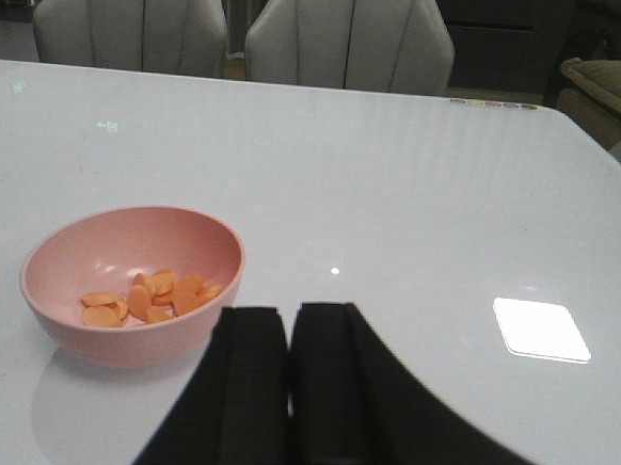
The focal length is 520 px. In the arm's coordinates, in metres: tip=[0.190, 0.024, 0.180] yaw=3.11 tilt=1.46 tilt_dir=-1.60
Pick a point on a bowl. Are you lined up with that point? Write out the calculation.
Bowl: pixel (98, 251)
Spot straight below the gripper: (290, 345)
Gap right in the picture ≈ -0.131 m
Gap up in the picture ≈ 0.229 m
Picture right, in the arm's axes = (cos(yaw), sin(yaw)) = (cos(3.11), sin(3.11)) = (-1.000, 0.032)
Picture up, in the arm's axes = (-sin(yaw), cos(yaw)) = (-0.032, -1.000)
Move = gap right × picture right + gap up × picture up = -0.131 × (-1.000, 0.032) + 0.229 × (-0.032, -1.000) = (0.124, -0.233) m
New position = tip + move = (0.190, 0.024) + (0.124, -0.233) = (0.314, -0.209) m
Distance to move = √(0.124² + (-0.233)²) = 0.264 m
Lined up (within 0.02 m)? 0.264 ≥ 0.02, so no
